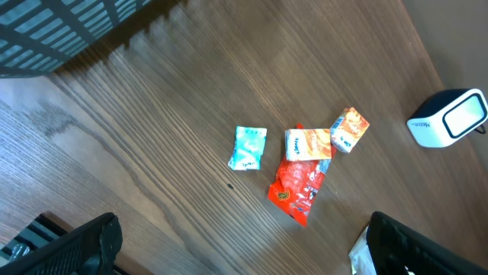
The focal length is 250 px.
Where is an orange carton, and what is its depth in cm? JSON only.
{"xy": [348, 129], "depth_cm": 46.7}
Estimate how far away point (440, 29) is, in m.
0.52
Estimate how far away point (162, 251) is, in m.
0.41
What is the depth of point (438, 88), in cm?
57.5
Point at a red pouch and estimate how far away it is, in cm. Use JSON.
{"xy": [295, 186], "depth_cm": 43.2}
